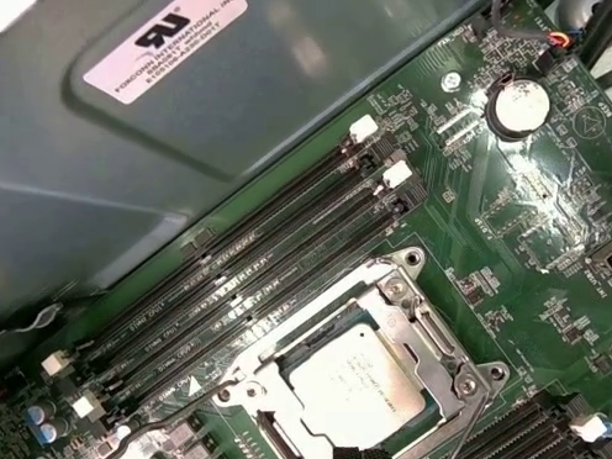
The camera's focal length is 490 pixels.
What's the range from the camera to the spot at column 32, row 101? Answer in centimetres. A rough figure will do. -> 8
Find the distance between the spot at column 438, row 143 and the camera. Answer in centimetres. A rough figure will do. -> 19
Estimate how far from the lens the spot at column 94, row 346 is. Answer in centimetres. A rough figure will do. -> 20
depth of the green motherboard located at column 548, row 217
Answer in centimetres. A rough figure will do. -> 19
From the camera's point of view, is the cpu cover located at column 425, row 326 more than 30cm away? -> No.
